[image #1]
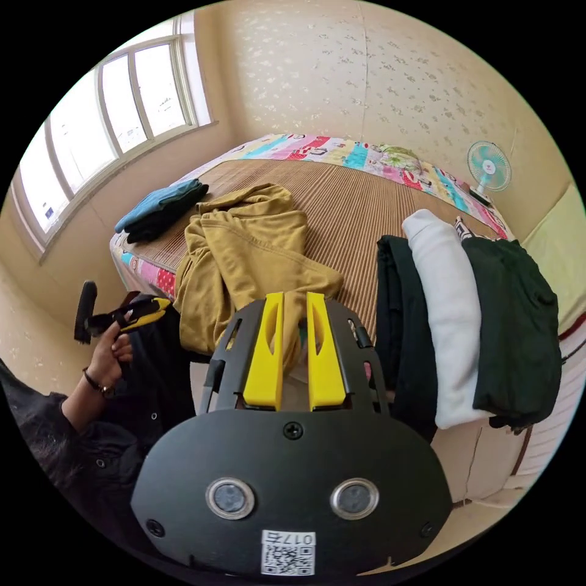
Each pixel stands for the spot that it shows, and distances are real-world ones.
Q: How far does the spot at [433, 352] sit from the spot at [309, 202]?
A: 50.0 cm
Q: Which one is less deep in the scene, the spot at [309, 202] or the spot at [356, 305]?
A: the spot at [356, 305]
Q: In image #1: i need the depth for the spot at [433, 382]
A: 15.7 cm
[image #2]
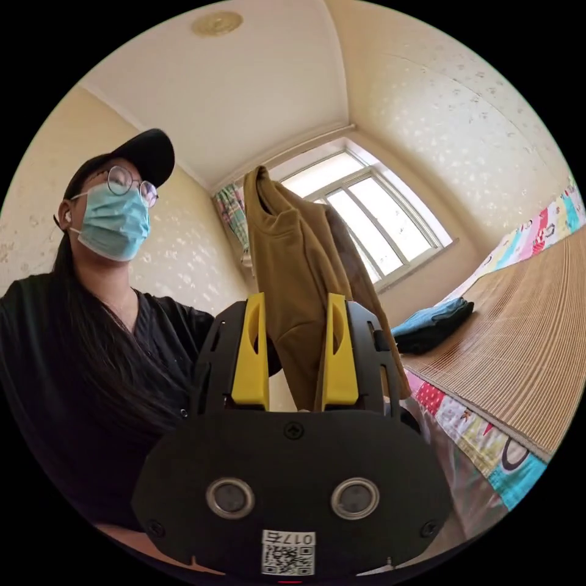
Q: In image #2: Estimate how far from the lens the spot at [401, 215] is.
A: 154.9 cm
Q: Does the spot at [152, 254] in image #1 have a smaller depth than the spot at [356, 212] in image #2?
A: yes
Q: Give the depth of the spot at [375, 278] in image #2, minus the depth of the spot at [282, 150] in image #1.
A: 73.6 cm
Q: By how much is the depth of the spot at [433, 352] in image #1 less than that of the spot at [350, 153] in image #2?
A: 158.5 cm
